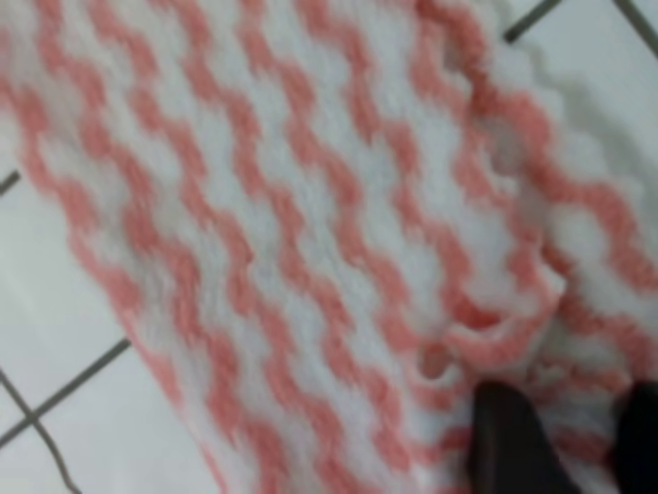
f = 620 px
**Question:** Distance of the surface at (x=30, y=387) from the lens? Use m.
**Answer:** I'd say 0.149 m.

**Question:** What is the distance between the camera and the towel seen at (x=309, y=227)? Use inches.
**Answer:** Close to 5.4 in.

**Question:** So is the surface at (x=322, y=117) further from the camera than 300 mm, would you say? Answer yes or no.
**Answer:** No

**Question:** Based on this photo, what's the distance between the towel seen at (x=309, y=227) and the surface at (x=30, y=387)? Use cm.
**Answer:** Around 7.7 cm, point to point.

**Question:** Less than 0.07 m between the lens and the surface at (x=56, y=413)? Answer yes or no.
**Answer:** No

